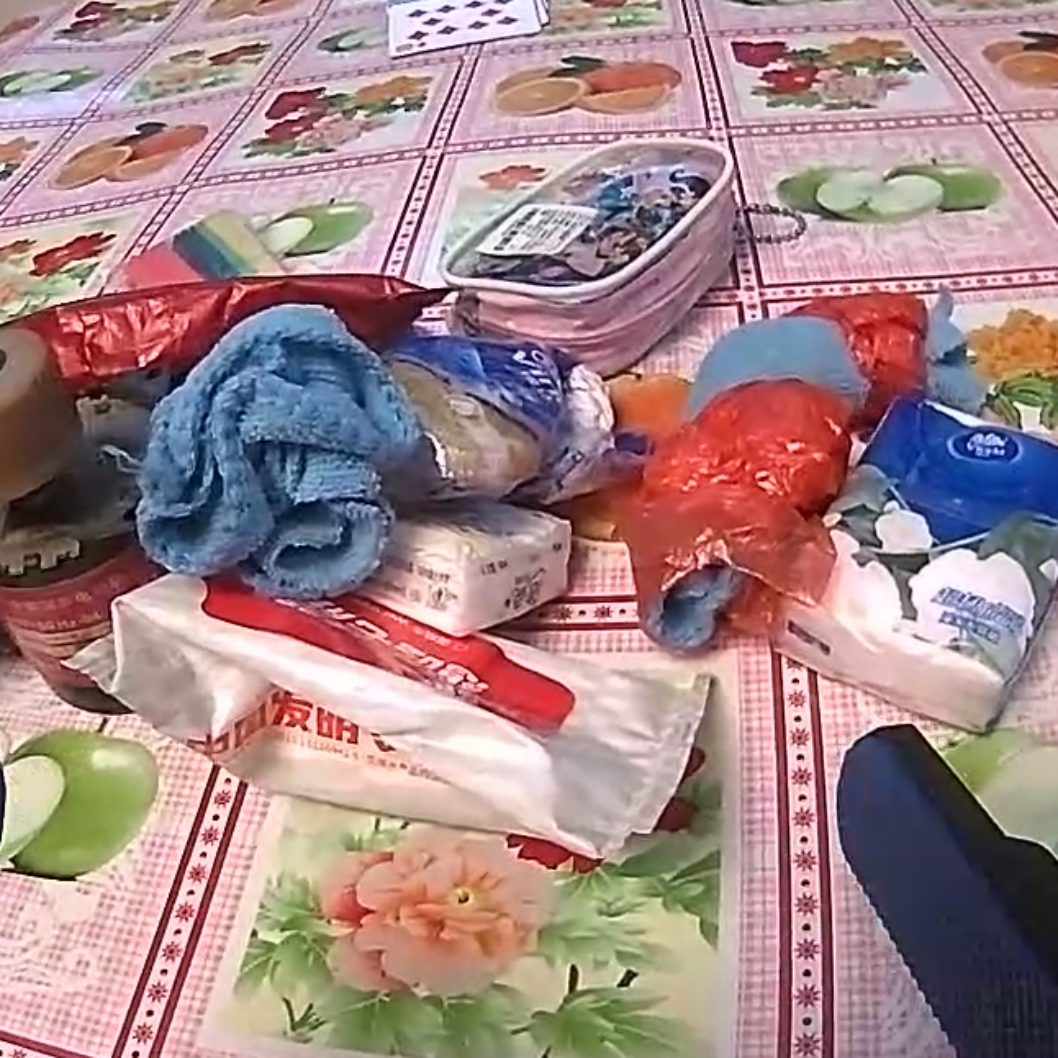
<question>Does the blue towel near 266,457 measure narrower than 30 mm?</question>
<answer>No.</answer>
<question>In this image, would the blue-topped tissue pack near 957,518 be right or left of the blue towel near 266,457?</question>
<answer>Right.</answer>
